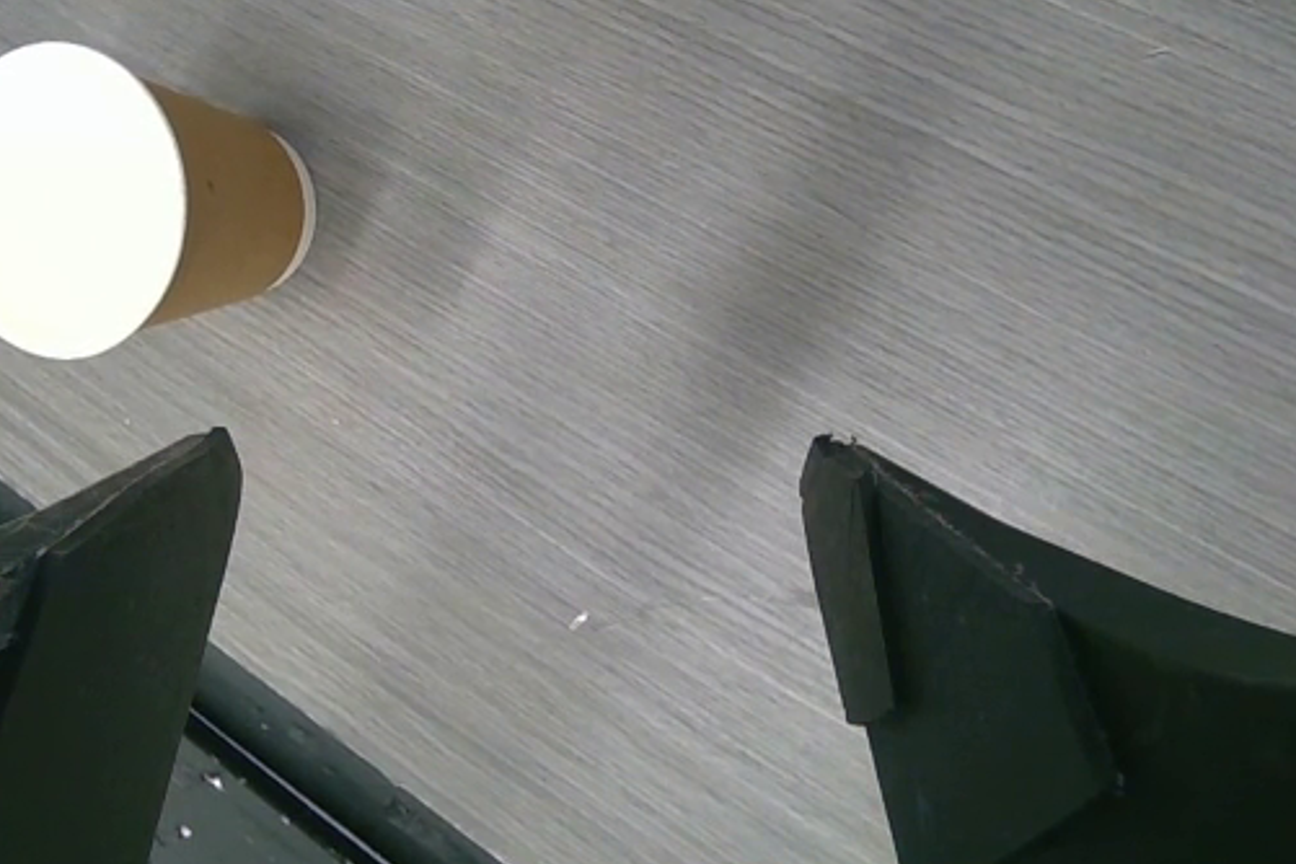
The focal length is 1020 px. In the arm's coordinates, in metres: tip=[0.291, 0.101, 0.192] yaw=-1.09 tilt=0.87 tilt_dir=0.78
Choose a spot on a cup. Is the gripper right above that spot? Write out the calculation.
Cup: pixel (107, 208)
Going straight down, the gripper lands at: (713, 371)
Offset right in the picture ≈ -0.152 m
Offset up in the picture ≈ 0.046 m
Picture right, in the arm's axes = (cos(yaw), sin(yaw)) = (cos(-1.09), sin(-1.09)) = (0.462, -0.887)
Picture up, in the arm's axes = (-sin(yaw), cos(yaw)) = (0.887, 0.462)
Move = offset right · picture right + offset up · picture up = -0.152 · (0.462, -0.887) + 0.046 · (0.887, 0.462) = (-0.029, 0.156) m
Goal = tip + move = (0.291, 0.101) + (-0.029, 0.156) = (0.262, 0.257) m
Length of the move = √((-0.029)² + 0.156²) = 0.159 m
Lined up (within 0.02 m)? 0.159 ≥ 0.02, so no
